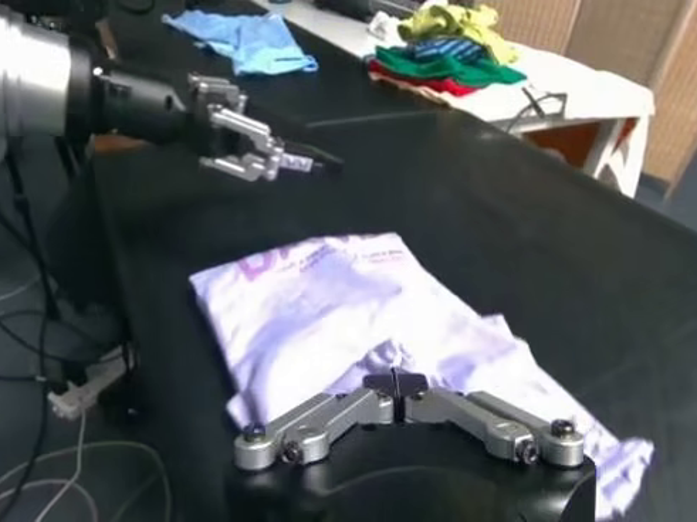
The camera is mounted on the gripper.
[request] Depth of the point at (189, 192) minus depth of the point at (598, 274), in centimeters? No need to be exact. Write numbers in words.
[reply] eight centimetres
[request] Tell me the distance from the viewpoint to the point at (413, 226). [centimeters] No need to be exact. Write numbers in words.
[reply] fifty centimetres
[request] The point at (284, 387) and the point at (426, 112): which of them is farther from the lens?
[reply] the point at (426, 112)
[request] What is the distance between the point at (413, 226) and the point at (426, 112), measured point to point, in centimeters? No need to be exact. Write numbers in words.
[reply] thirty-seven centimetres
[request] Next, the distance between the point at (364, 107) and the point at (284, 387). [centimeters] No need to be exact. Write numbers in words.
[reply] sixty-three centimetres
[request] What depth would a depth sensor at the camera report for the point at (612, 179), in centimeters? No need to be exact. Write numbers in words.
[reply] one hundred seventeen centimetres
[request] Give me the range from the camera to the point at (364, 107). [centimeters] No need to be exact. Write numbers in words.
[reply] eighty centimetres
